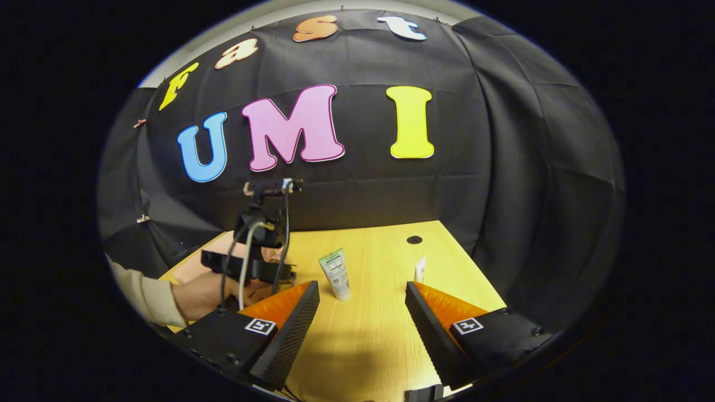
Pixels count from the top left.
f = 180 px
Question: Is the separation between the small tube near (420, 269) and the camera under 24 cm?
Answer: No.

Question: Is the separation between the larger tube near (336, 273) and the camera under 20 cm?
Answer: No.

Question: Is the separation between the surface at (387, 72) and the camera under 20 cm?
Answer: No.

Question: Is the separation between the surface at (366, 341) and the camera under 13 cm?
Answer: No.

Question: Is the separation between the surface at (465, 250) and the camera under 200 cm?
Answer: Yes.

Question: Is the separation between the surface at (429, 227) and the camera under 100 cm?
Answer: Yes.

